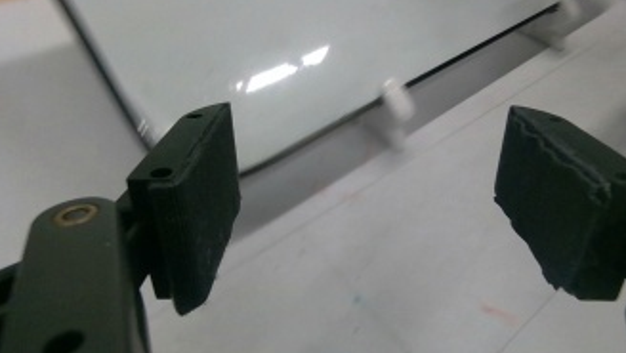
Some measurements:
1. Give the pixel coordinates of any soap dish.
This photo doesn't show any soap dish.
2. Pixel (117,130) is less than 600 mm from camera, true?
yes
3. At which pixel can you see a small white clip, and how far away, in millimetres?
(397,102), 202 mm
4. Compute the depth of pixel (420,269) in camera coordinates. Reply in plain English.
Looks like 178 mm.
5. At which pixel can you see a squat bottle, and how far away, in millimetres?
I don't see a squat bottle.
